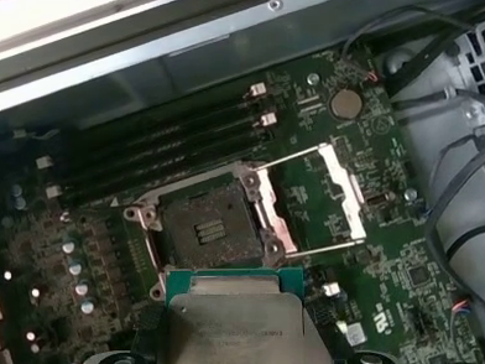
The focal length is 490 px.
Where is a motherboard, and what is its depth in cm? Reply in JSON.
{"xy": [274, 169], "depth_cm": 32.9}
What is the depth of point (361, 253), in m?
0.325
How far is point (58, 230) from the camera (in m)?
0.330
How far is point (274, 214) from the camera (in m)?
0.317
